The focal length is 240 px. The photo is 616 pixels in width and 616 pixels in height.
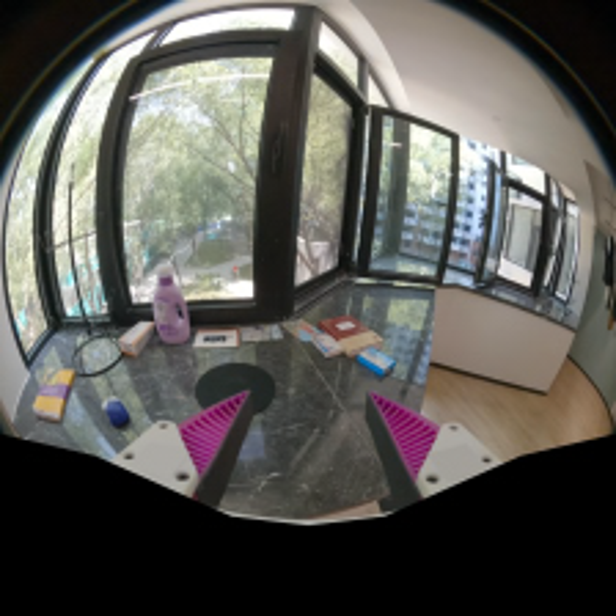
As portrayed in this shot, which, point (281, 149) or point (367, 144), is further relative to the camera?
point (367, 144)

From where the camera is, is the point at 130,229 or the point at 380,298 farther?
the point at 380,298

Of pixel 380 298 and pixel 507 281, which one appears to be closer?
pixel 380 298

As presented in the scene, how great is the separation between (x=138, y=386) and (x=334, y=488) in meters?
0.571

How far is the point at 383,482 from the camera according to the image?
1.202 feet

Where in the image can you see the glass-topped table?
(290, 413)

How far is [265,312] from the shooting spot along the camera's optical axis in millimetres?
911

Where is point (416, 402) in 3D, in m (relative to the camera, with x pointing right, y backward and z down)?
(0.301, -0.584, 0.266)

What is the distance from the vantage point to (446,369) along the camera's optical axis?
2.145 meters

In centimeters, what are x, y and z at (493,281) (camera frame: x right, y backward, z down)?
(190.5, -191.3, -26.0)

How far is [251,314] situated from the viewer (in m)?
0.901

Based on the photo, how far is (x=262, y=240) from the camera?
77.1 cm

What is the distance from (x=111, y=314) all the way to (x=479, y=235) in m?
2.530

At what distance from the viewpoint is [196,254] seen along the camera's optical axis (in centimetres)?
79.9

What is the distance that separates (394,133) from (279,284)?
1.182 meters

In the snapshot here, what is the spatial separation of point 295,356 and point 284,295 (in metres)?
0.254

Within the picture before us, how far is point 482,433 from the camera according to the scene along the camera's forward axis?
1.351 meters

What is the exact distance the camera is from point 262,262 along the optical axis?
31.92 inches
